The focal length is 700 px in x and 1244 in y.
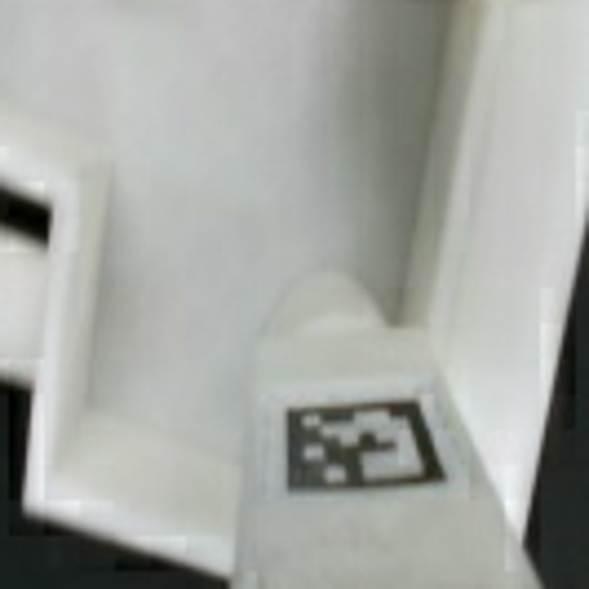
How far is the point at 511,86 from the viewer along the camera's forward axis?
0.123 m

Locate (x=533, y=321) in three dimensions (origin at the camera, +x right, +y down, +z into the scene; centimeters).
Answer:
(4.4, 0.3, 12.7)

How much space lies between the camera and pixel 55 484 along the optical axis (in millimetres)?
129

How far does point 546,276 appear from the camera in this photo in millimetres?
126

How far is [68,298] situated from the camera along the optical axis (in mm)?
129

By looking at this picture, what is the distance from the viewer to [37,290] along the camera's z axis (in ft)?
0.453

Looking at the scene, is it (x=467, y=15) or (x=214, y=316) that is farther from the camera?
(x=214, y=316)

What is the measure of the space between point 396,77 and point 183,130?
0.045 meters

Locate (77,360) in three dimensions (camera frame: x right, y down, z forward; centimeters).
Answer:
(-4.3, 0.8, 14.2)

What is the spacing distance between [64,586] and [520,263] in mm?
109

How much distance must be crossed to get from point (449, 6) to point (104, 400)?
0.088 meters

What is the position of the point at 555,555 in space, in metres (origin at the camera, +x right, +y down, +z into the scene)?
(0.062, 0.035, 0.163)

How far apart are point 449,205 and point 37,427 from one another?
7.8 centimetres

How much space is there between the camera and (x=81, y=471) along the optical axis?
13.4 cm

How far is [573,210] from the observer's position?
12.4cm

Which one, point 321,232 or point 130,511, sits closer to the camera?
point 130,511

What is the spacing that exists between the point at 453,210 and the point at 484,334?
0.014 metres

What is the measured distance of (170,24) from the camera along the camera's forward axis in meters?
0.147

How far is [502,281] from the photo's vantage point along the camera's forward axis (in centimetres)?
12.6
